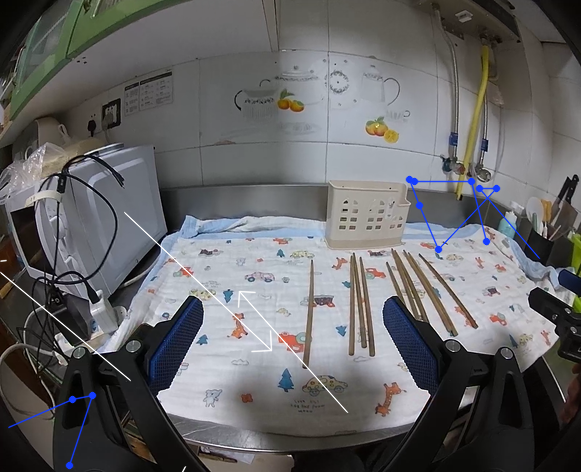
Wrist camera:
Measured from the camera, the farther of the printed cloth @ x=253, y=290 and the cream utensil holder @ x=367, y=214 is the cream utensil holder.
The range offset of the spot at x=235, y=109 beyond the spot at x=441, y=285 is 11.4 cm.
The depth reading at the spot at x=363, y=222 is 46.4 cm.
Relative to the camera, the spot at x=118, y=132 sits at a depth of 46.5 cm.
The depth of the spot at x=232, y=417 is 17.2 cm.
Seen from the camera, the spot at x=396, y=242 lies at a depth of 50.3 cm.
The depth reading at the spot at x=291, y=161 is 54.7 cm.
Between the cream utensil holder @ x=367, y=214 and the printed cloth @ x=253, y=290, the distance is 27.7 cm.
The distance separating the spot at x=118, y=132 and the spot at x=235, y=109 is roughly 37.8 cm.
